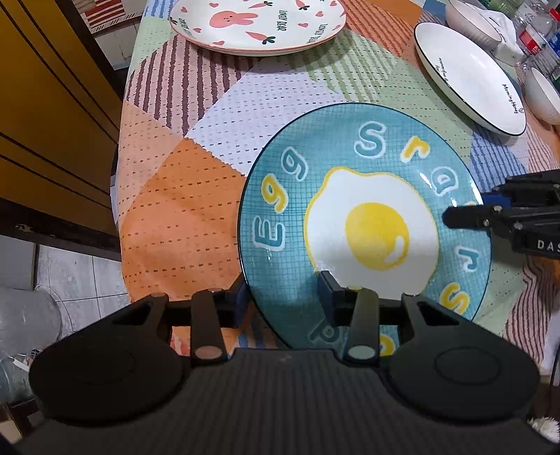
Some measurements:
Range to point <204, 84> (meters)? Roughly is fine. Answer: 0.22 meters.
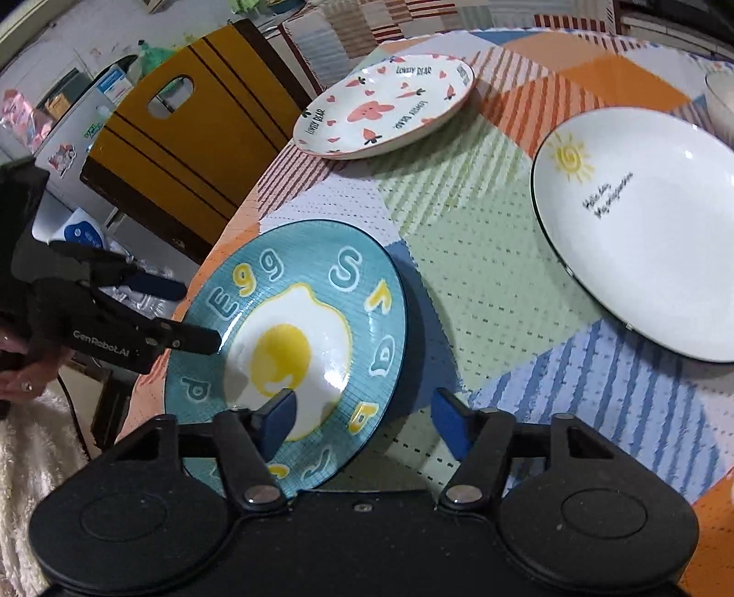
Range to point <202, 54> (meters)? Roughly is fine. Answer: 0.42 meters.
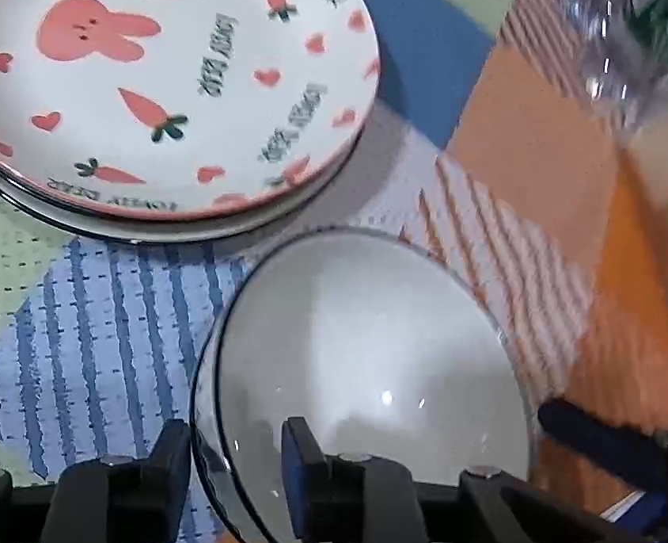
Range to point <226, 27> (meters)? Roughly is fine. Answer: 0.27 meters.
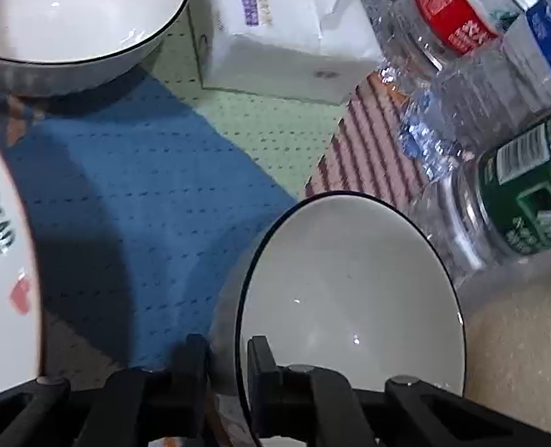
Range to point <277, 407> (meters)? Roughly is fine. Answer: 0.10 meters.
